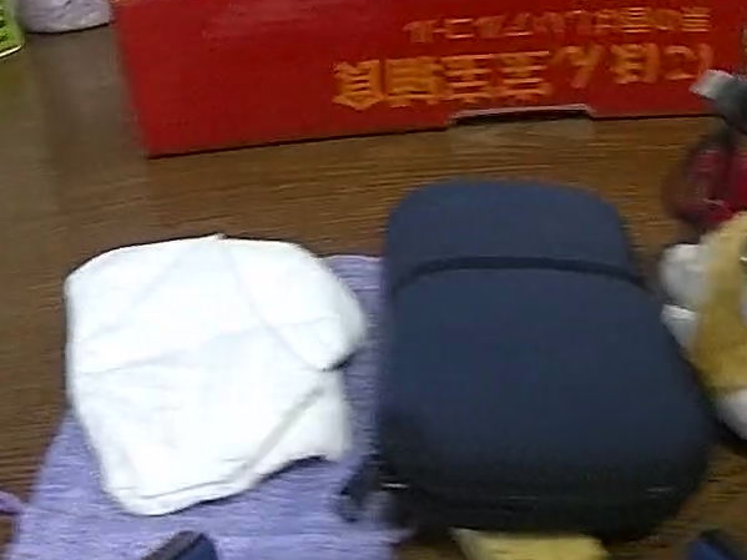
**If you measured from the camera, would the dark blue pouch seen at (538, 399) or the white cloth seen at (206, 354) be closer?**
The dark blue pouch

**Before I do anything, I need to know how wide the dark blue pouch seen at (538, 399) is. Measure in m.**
0.069 m

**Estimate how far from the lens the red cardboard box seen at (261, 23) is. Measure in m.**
0.342 m

